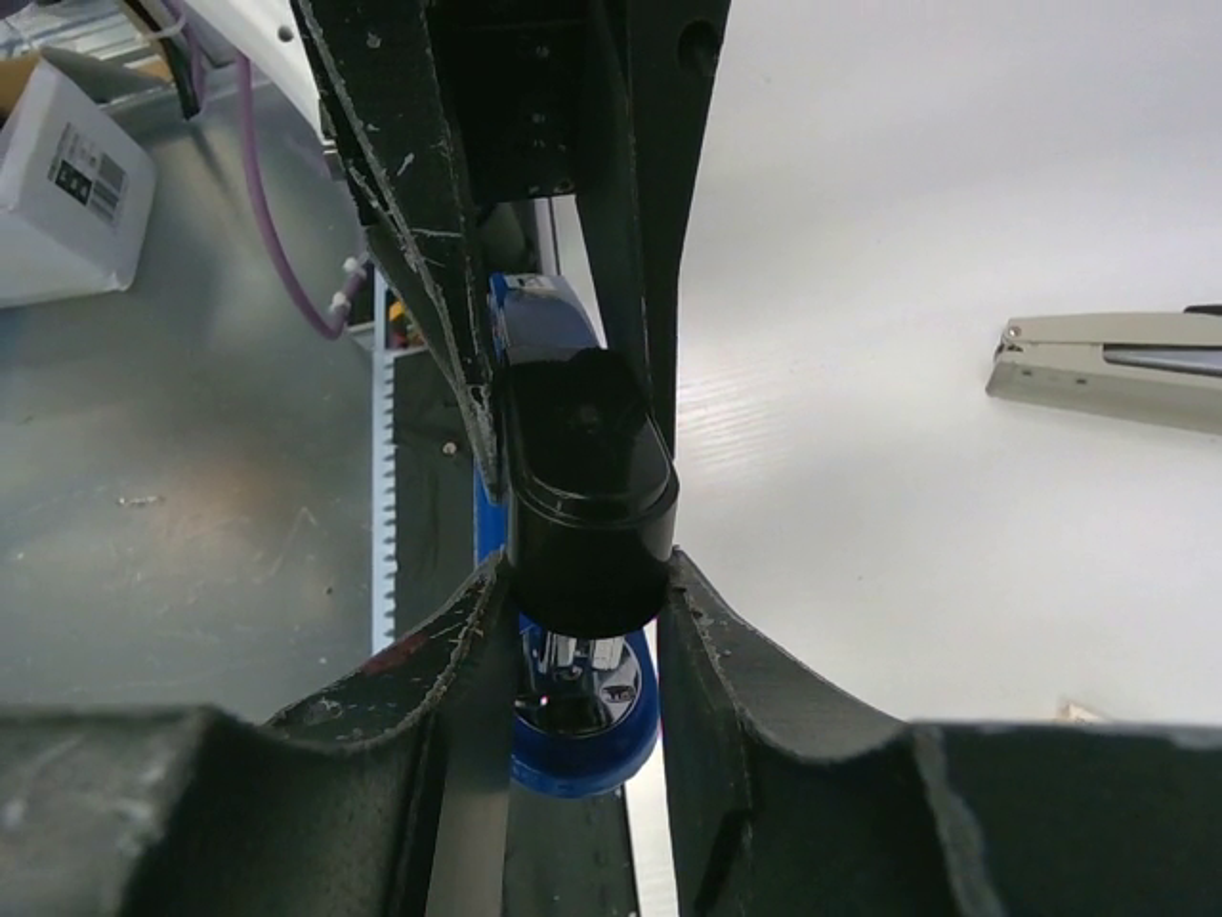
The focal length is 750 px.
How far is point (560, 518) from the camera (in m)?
0.110
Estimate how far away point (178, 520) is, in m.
0.470
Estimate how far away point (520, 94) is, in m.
0.157
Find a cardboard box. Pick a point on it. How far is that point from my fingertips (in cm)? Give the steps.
Where the fingertips would meet: pixel (592, 566), depth ≈ 14.9 cm
Cardboard box: pixel (79, 180), depth ≈ 52.3 cm
Forward = object depth - fingertip depth = 52.3 - 14.9 = 37.4 cm
Right of the fingertips ≈ -37.2 cm
Down from the fingertips ≈ -22.1 cm
Straight-line distance = √(forward² + right² + down²) = √(37.4² + (-37.2)² + (-22.1)²) = 57.2 cm
